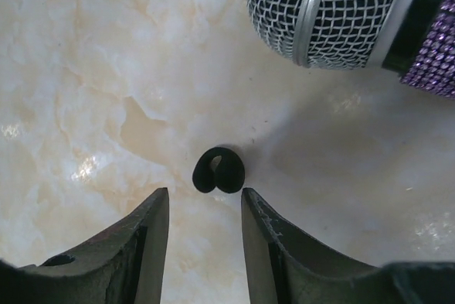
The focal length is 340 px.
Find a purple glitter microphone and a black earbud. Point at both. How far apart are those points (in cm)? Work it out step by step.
Purple glitter microphone: pixel (436, 18), depth ≈ 8.6 cm
Black earbud: pixel (219, 172), depth ≈ 16.0 cm
Gap in the image plane ≈ 7.1 cm
Depth gap = 16.0 - 8.6 = 7.4 cm
Straight-line distance = sqrt(gap in the image plane^2 + depth gap^2) = sqrt(7.1^2 + 7.4^2) = 10.3 cm
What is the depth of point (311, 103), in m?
0.145
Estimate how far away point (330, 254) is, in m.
0.077
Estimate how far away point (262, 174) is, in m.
0.161
